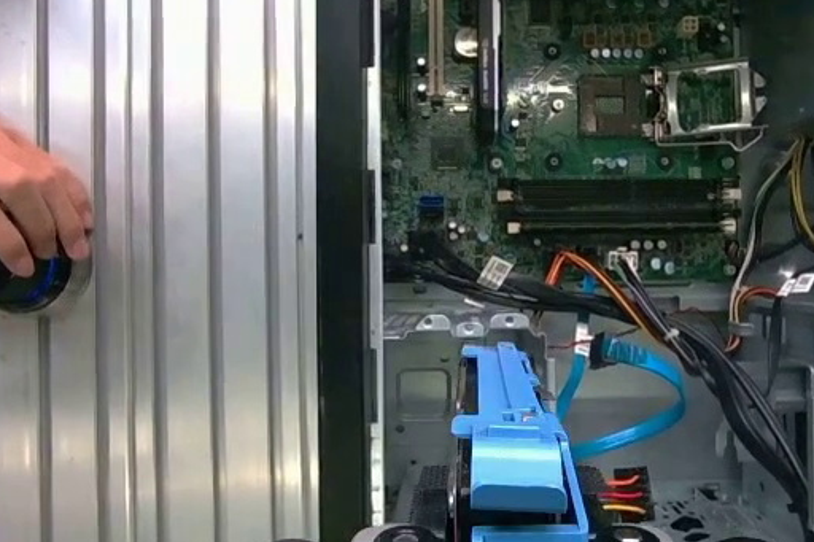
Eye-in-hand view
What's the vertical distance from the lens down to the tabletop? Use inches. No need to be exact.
17
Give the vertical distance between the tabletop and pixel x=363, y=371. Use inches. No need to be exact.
7
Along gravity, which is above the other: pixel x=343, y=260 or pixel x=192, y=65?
pixel x=343, y=260
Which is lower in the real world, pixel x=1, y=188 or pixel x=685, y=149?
pixel x=685, y=149
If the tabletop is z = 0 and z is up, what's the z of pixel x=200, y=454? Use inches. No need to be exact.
0
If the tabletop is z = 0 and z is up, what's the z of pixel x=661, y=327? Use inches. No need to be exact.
3
